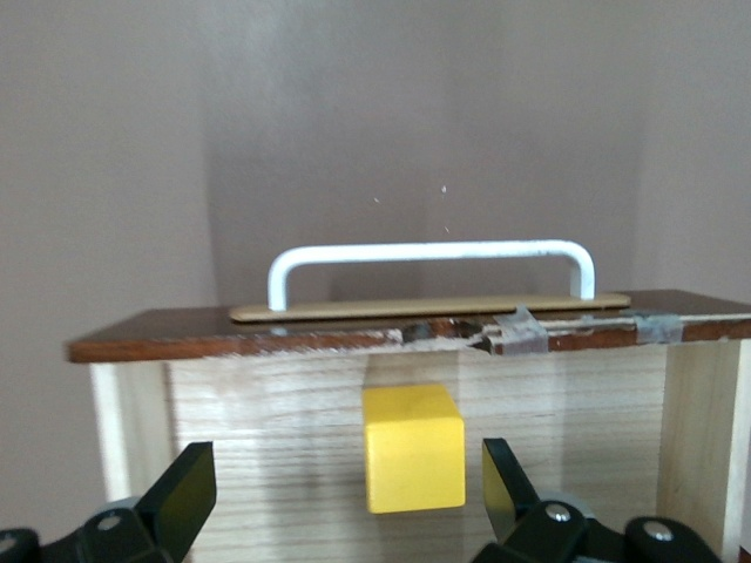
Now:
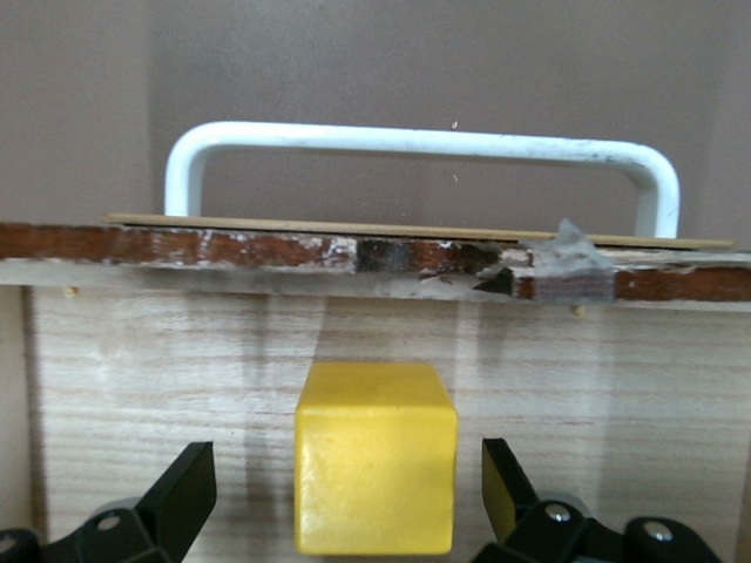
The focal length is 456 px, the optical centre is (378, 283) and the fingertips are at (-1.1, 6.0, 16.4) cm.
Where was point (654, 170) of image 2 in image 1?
[577, 257]
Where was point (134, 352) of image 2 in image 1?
[239, 392]
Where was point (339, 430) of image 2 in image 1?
[391, 436]
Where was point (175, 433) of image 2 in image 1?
[270, 444]
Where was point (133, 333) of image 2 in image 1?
[238, 379]
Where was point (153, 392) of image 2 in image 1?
[253, 417]
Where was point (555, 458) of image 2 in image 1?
[530, 440]
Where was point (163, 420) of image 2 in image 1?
[262, 436]
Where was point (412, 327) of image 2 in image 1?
[427, 360]
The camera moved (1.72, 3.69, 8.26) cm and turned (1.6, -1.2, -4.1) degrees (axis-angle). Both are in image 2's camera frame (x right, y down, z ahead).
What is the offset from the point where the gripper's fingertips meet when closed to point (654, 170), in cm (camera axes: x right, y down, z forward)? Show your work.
In image 1: (577, 257)
Lens distortion: small
Corrected for the turn = (577, 257) rotated by (-1.6, 1.2, 4.1) degrees = (589, 284)
Parallax in y = 284 - 170 = 114 px
Pixels from centre = 284 - 283 = 1 px
Depth = (focal length * move down - pixels from centre * move ahead) / parallax = (456 * 3.69 - 1 * 8.26) / 114 = (1682.64 - 8.26) / 114 = 1674.38 / 114 = 14.7 cm
Right of the camera = (x - centre x) * depth / focal length = (654 - 378) * 14.7 / 456 = 8.9 cm
Down from the camera = (y - centre y) * depth / focal length = (170 - 283) * 14.7 / 456 = -3.6 cm
From the fingertips = (right, down, depth) - fingertips = (8.9, -3.6, 14.7) - (-1.1, 6.0, 16.4) = (10.0, -9.6, -1.7) cm
Is that point where the fingertips would close? no
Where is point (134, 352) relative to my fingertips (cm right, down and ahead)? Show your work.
In image 1: (239, 392)
Lens distortion: small
Corrected for the turn = (239, 392) rotated by (-1.6, 1.2, 4.1) degrees = (241, 395)
Parallax in x = 241 - 134 = 107 px
Pixels from centre = 241 - 378 = -137 px
Depth = (focal length * move right - pixels from centre * move ahead) / parallax = (456 * 1.72 - (-137) * 8.26) / 107 = (784.32 - (-1131.62)) / 107 = 1915.94 / 107 = 17.9 cm
Right of the camera = (x - centre x) * depth / focal length = (134 - 378) * 17.9 / 456 = -9.6 cm
Down from the camera = (y - centre y) * depth / focal length = (352 - 283) * 17.9 / 456 = 2.7 cm
From the fingertips = (right, down, depth) - fingertips = (-9.6, 2.7, 17.9) - (-1.1, 6.0, 16.4) = (-8.5, -3.3, 1.5) cm
Is that point where the fingertips would close? no
